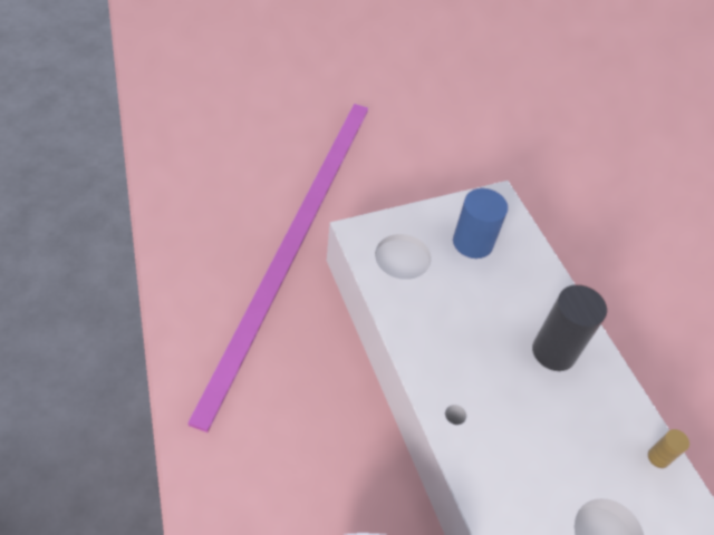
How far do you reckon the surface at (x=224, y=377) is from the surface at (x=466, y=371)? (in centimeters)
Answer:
10.9
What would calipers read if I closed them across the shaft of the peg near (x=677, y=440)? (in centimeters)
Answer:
0.9
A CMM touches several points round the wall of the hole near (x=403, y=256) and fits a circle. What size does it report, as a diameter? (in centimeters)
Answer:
2.7
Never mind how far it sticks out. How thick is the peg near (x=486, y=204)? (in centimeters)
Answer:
2.0
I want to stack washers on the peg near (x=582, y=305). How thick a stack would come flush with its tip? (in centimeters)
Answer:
3.7
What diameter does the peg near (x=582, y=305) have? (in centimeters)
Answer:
2.0
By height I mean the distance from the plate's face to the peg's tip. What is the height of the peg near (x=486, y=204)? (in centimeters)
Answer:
2.8
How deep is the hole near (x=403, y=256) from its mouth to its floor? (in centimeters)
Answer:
0.5
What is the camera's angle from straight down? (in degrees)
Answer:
36
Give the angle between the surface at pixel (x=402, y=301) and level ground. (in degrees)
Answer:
0
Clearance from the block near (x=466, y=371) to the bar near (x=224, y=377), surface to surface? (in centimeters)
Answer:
1.6
